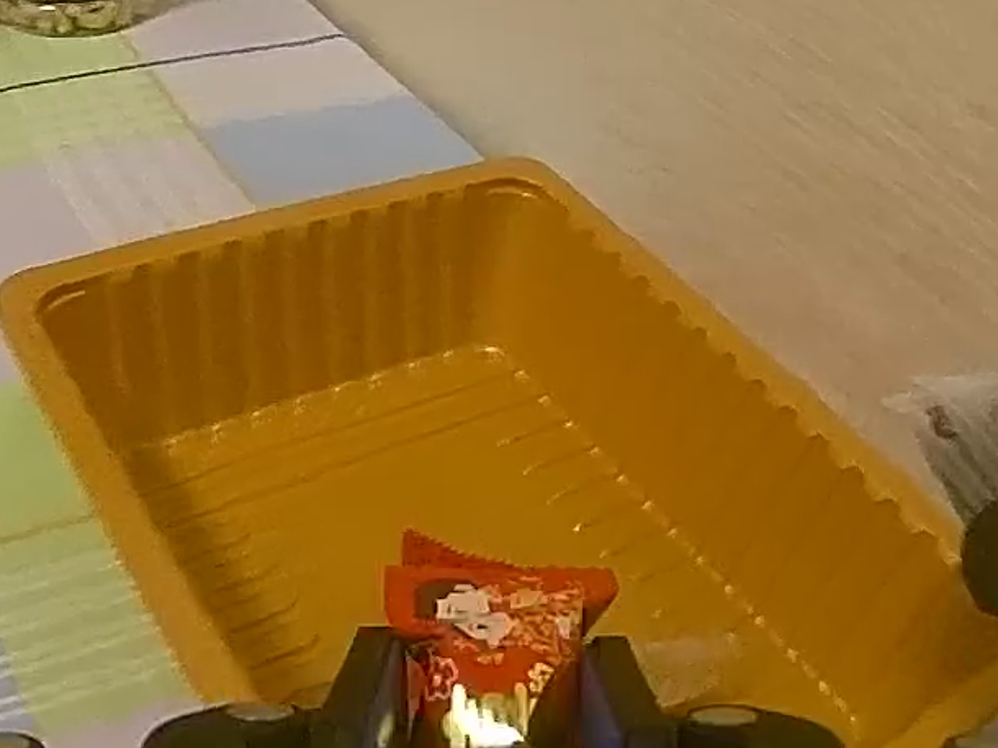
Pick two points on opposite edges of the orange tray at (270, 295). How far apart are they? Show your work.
True size: about 25.5 cm
Edges: (37, 401), (911, 479)
Apparent size = sqrt((911 - 37)^2 + (479 - 401)^2) = 877 px
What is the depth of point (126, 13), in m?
0.629
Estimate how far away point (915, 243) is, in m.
0.395
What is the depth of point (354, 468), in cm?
41.4
